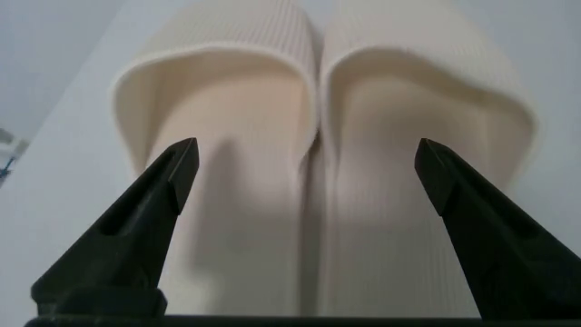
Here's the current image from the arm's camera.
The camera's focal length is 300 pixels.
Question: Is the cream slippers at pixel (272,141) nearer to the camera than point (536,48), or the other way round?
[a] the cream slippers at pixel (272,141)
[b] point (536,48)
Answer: [a]

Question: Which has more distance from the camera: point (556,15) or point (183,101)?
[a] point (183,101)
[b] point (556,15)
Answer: [b]

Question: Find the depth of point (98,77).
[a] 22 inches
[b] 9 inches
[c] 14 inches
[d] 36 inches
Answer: [b]

